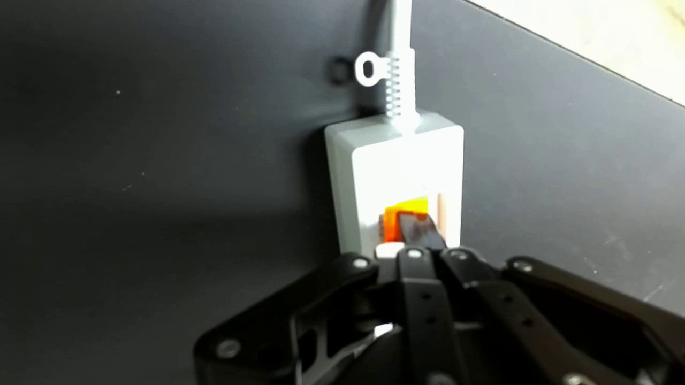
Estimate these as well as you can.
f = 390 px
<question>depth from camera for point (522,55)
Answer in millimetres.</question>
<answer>200</answer>
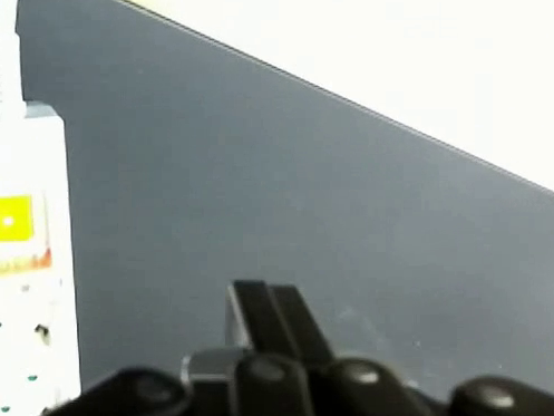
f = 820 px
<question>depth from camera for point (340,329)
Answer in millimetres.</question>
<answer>455</answer>
